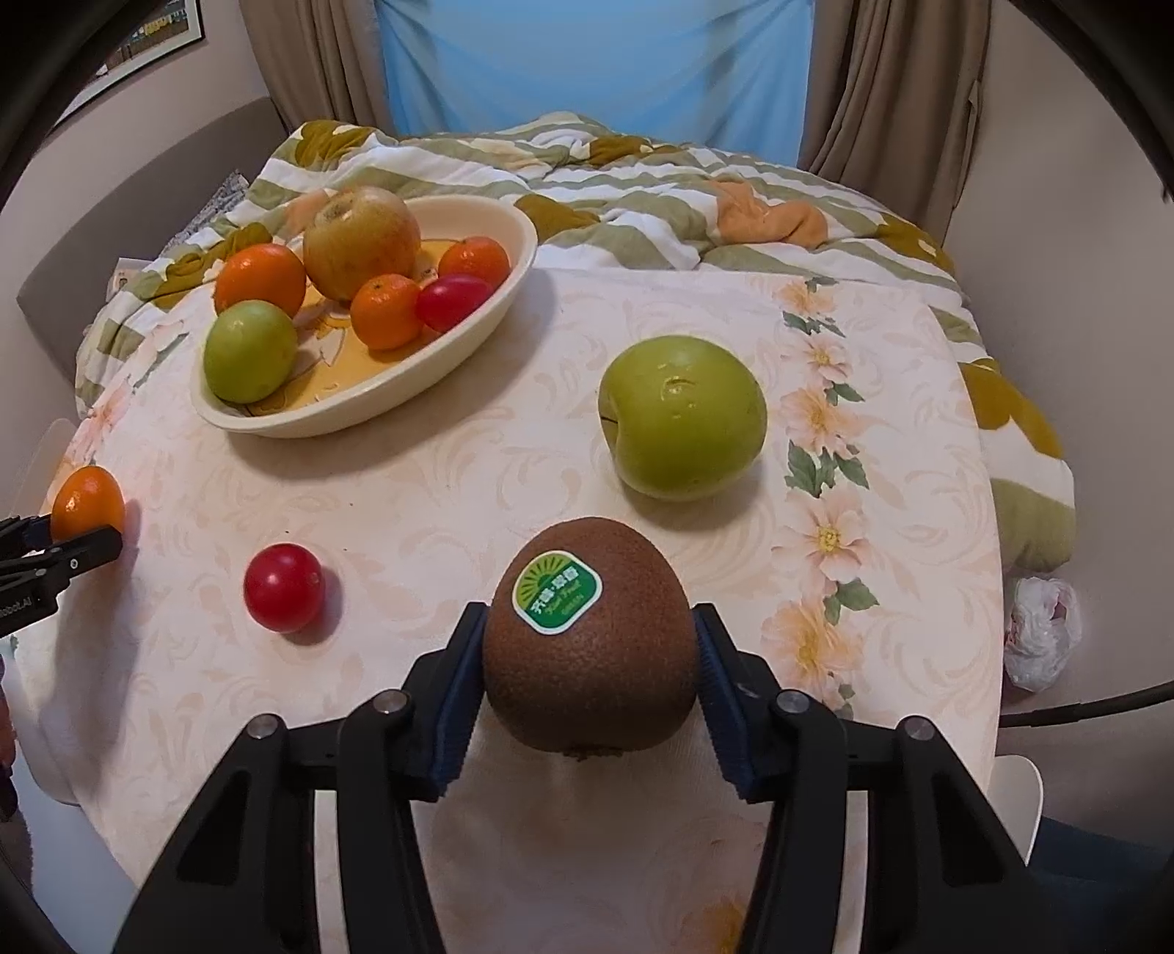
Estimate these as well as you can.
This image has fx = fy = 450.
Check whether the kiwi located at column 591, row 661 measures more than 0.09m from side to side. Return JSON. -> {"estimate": false}
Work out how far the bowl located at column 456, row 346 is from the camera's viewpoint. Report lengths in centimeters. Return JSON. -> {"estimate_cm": 16.0}
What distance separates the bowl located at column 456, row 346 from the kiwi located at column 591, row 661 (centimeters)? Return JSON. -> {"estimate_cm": 12.7}
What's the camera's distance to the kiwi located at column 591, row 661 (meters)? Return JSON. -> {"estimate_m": 0.087}
